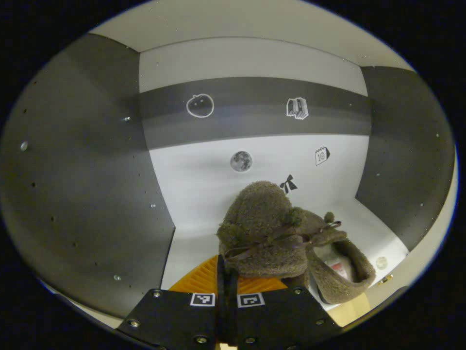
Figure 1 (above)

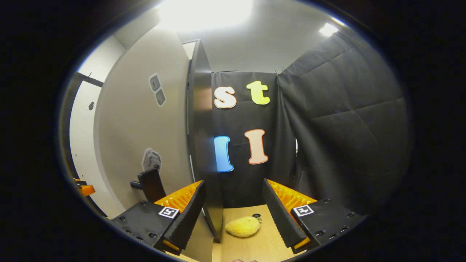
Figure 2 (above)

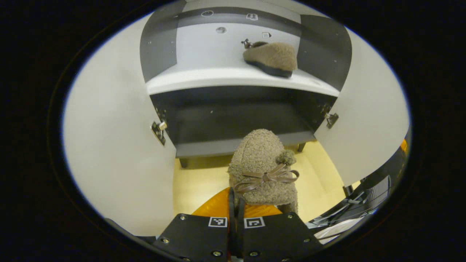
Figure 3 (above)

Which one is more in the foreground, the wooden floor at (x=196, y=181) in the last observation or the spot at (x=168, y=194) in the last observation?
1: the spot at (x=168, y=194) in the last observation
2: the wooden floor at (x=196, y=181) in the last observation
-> 1: the spot at (x=168, y=194) in the last observation
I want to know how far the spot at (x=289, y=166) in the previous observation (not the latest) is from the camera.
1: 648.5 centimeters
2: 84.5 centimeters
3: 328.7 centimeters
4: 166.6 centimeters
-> 2: 84.5 centimeters
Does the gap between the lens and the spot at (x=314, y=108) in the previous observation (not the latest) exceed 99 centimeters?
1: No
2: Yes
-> 1: No
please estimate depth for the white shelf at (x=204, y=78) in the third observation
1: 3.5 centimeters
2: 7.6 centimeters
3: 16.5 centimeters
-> 3: 16.5 centimeters
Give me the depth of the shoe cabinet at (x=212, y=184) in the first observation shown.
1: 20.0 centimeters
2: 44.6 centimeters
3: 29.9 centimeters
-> 3: 29.9 centimeters
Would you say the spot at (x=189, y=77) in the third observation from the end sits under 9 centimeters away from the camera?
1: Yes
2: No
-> 2: No
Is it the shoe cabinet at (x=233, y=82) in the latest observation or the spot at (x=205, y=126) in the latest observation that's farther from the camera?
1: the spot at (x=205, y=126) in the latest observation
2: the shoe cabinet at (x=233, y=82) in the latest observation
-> 1: the spot at (x=205, y=126) in the latest observation
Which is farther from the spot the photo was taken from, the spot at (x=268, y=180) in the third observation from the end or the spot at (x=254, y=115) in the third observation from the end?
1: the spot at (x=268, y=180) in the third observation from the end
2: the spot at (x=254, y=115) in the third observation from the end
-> 1: the spot at (x=268, y=180) in the third observation from the end
